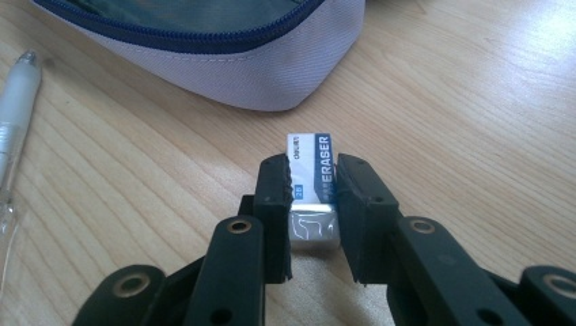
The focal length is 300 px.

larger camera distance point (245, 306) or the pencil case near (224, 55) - The pencil case near (224, 55)
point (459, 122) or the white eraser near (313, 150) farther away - Point (459, 122)
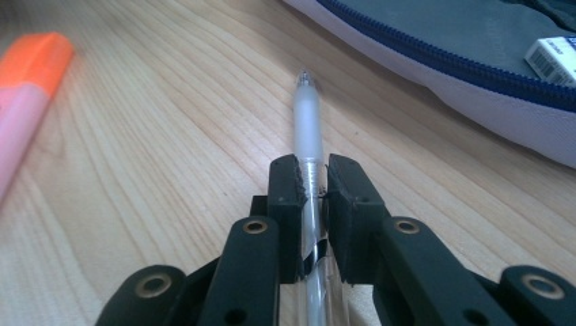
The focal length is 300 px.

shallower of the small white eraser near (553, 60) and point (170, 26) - The small white eraser near (553, 60)
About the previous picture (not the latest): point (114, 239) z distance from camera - 10.5 cm
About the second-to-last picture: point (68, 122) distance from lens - 13.4 cm
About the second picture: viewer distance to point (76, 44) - 17.4 cm
